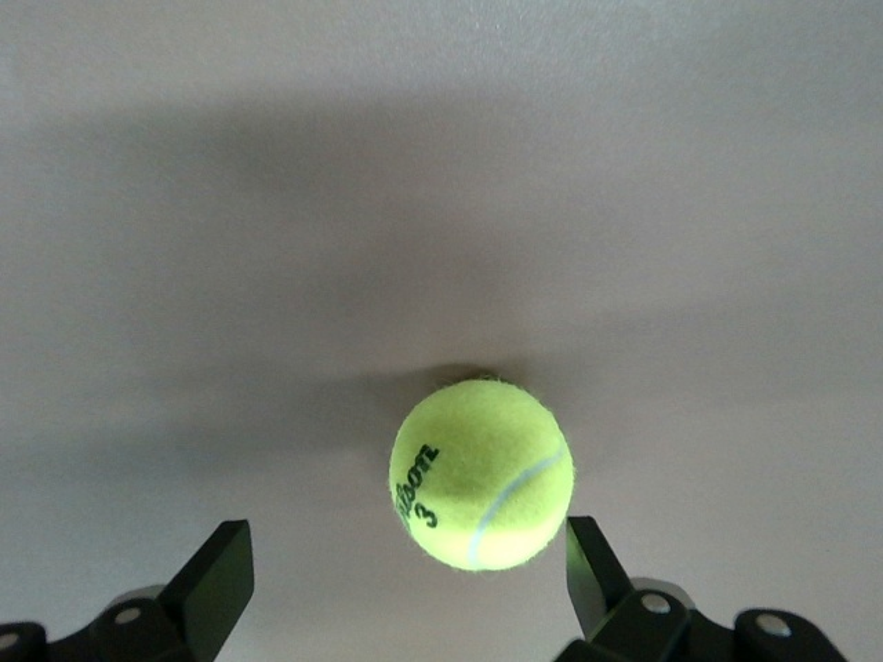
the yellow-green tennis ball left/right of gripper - Right.
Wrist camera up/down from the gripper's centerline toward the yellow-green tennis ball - Up.
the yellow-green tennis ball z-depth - 7 inches.
